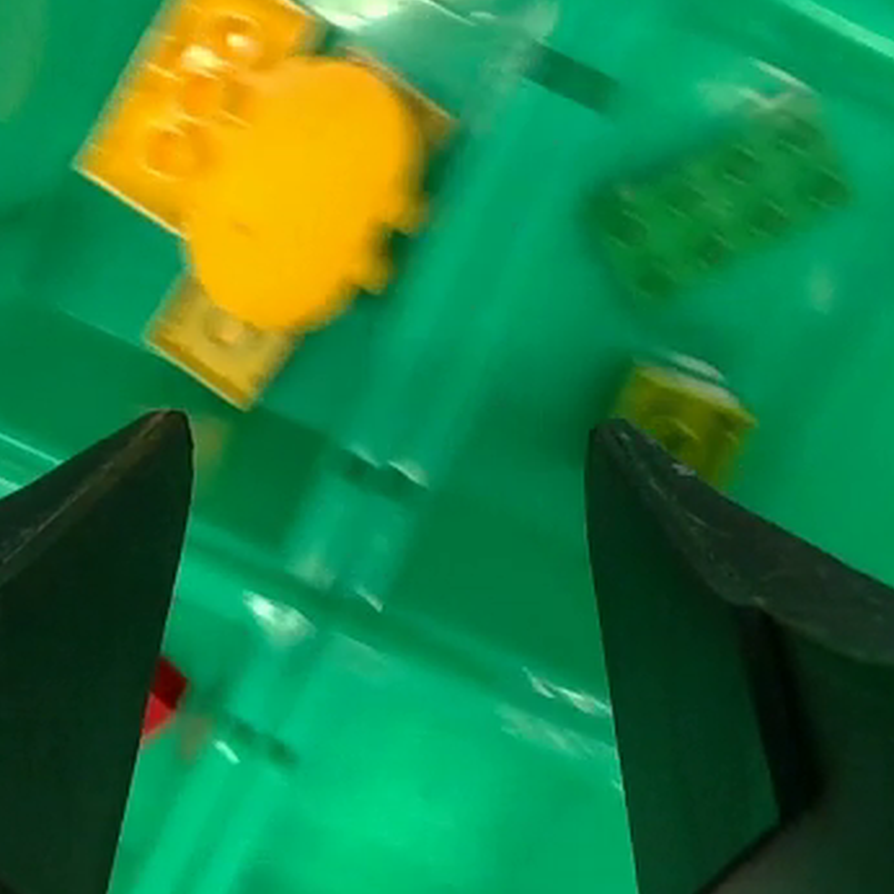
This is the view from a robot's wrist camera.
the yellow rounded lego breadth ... 1.6 inches
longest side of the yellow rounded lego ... 2.5 inches
